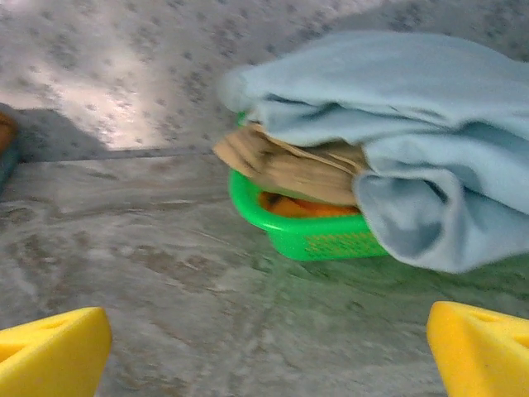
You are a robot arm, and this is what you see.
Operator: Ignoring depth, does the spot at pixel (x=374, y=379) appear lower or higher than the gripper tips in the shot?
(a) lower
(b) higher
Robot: a
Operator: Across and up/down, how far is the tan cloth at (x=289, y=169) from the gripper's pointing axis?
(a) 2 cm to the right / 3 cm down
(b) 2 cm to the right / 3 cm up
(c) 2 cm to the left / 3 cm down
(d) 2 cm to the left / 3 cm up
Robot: a
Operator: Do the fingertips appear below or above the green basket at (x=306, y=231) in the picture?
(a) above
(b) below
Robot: b
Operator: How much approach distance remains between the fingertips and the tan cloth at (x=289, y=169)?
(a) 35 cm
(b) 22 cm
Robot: b
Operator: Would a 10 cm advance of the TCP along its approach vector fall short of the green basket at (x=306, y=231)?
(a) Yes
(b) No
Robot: a
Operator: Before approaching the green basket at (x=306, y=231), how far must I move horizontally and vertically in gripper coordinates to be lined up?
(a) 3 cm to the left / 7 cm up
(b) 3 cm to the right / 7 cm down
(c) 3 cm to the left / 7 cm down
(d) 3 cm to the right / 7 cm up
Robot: b
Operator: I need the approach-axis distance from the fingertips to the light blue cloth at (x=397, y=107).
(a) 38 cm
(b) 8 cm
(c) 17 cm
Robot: c
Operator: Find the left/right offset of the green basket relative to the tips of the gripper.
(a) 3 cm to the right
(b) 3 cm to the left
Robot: a
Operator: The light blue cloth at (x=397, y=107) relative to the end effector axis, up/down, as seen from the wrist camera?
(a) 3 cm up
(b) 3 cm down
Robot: a
